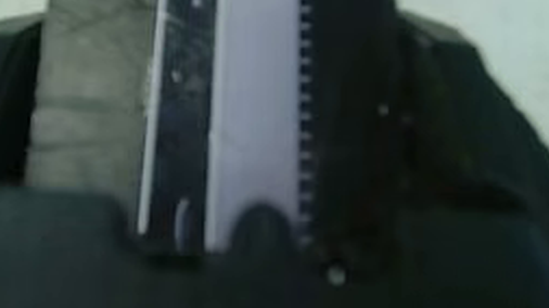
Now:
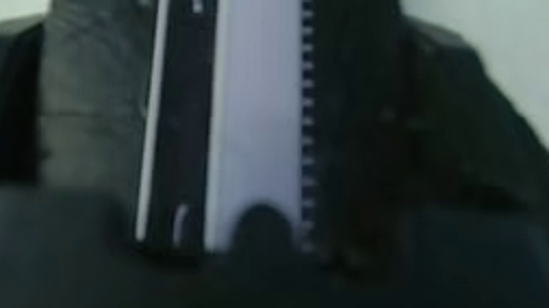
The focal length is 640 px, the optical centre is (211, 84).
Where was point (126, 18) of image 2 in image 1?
moved
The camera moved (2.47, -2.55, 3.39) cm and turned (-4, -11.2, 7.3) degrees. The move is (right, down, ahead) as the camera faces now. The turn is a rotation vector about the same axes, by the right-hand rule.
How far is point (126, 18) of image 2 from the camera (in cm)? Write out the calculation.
Match in image 1: it moved, so can't triangulate
Depth by eye ≈ 9.1 cm
